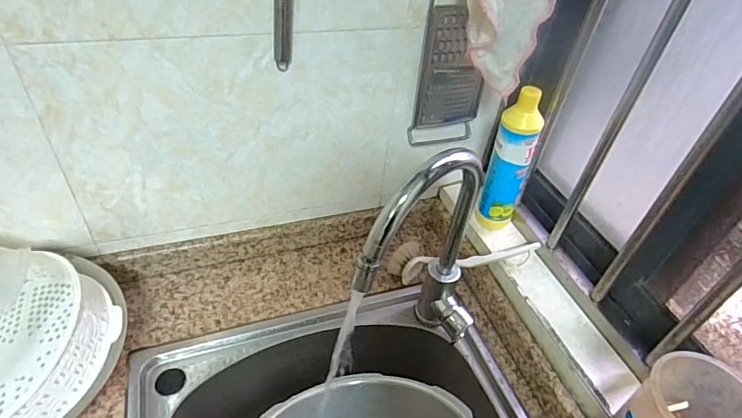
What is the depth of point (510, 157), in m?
0.662
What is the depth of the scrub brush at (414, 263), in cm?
72.5
